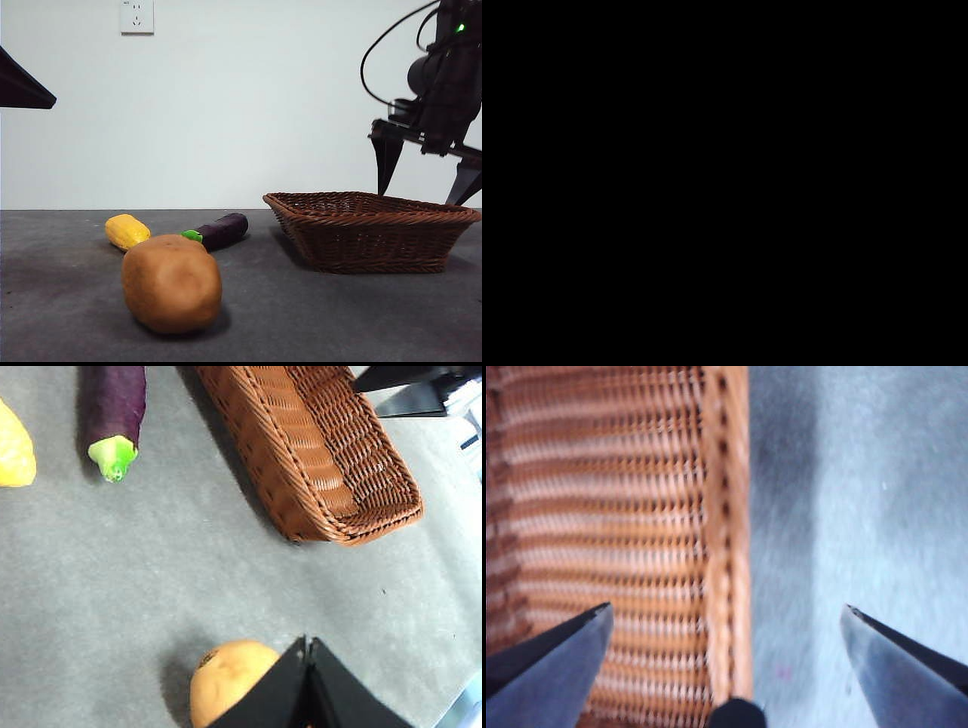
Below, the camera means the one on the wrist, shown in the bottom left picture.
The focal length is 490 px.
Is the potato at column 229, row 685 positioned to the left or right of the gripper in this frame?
Left.
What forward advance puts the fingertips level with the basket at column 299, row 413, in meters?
0.431 meters.
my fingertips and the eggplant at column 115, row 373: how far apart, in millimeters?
260 millimeters.
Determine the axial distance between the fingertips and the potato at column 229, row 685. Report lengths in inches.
3.8 inches.
